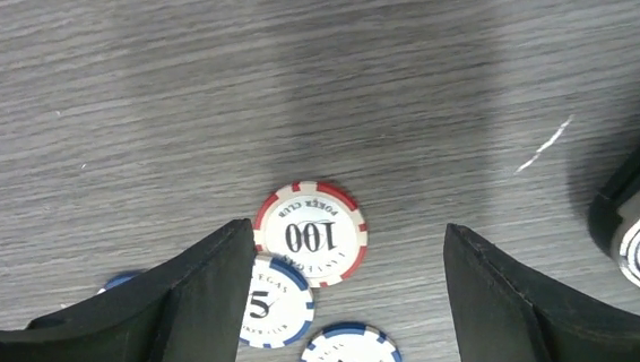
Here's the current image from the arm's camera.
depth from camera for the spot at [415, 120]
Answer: about 0.158 m
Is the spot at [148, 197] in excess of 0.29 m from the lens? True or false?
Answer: false
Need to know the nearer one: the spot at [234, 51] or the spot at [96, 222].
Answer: the spot at [234, 51]
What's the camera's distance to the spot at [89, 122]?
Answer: about 0.171 m
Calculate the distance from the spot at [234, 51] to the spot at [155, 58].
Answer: about 0.026 m
